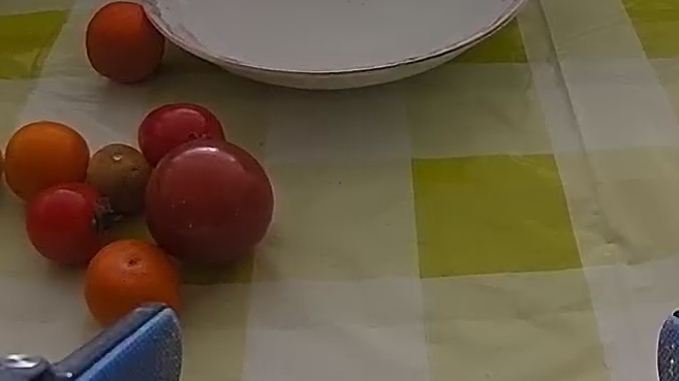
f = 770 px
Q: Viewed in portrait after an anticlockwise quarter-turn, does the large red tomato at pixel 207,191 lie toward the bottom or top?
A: bottom
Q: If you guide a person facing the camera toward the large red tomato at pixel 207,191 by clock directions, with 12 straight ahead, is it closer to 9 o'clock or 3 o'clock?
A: 3 o'clock
